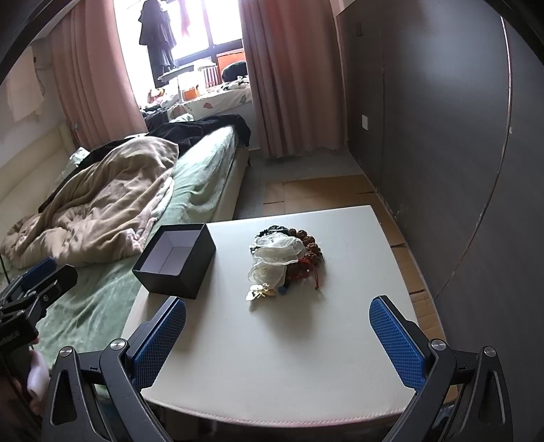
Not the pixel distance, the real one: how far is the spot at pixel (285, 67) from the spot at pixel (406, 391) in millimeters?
1712
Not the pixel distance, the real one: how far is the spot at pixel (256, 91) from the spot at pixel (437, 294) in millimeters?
1588
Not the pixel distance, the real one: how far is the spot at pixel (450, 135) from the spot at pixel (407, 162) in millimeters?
320
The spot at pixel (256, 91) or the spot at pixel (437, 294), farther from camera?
spot at pixel (256, 91)
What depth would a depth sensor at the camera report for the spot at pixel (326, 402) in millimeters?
167
